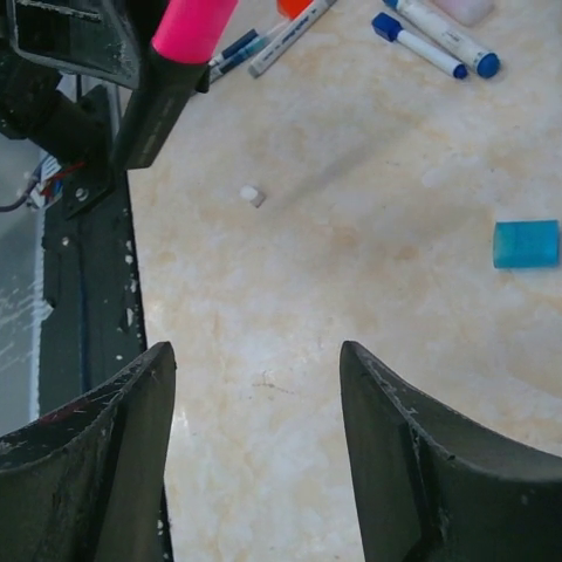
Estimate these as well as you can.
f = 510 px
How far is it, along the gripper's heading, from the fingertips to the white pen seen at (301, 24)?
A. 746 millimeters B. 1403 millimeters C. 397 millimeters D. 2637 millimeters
C

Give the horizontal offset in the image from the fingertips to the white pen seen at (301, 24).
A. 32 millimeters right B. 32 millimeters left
A

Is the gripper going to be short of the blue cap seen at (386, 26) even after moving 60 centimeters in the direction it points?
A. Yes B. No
B

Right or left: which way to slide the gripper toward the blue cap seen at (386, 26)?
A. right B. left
A

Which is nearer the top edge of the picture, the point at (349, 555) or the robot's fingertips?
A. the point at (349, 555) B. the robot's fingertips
B

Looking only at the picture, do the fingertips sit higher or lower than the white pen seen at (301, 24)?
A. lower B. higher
A

